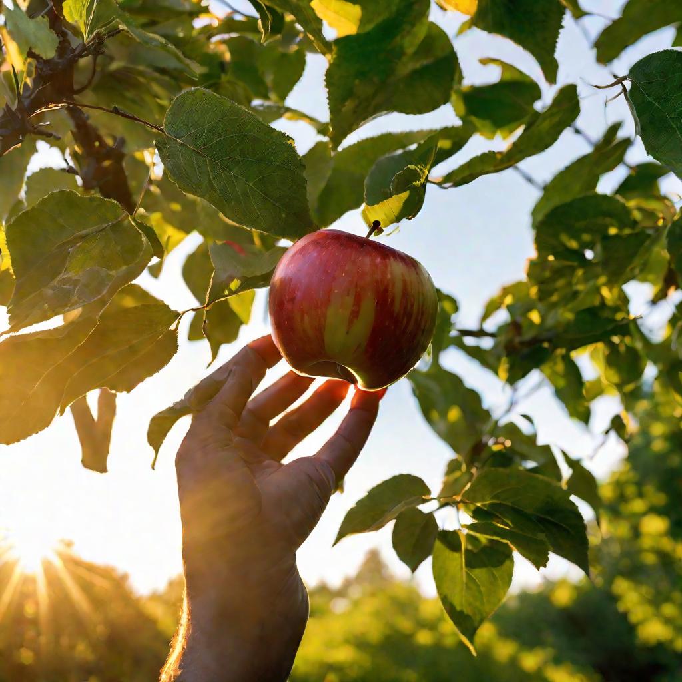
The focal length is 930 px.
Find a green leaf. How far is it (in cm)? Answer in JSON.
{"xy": [235, 164], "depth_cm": 42.4}
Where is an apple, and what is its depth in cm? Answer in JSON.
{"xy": [351, 309], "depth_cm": 47.7}
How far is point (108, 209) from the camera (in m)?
0.45
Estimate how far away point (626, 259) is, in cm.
60.8
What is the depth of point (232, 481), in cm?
50.6
